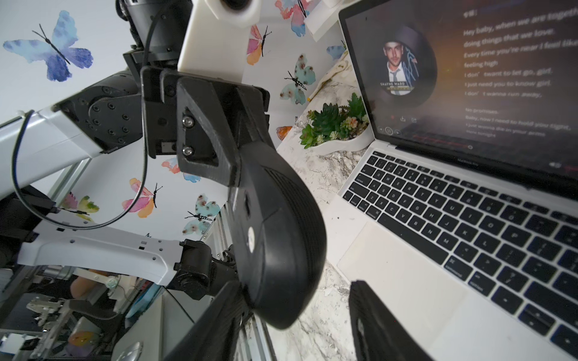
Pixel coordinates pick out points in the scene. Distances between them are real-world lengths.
[INFO] the point at (456,327) to the point at (504,151) straight line: 17.7 cm
[INFO] the point at (341,322) z-depth: 28.2 cm
[INFO] the point at (504,151) or the point at (516,317) farther away: the point at (504,151)
